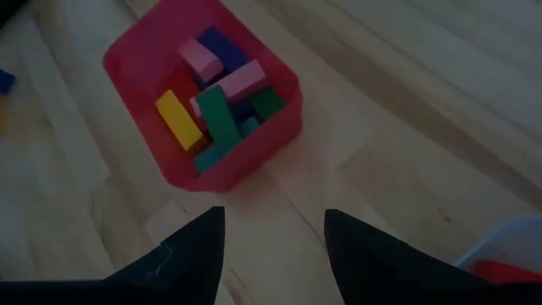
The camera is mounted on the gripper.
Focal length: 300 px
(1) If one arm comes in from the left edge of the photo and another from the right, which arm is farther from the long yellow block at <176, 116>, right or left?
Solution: right
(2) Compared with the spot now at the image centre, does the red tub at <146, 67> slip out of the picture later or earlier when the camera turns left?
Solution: later
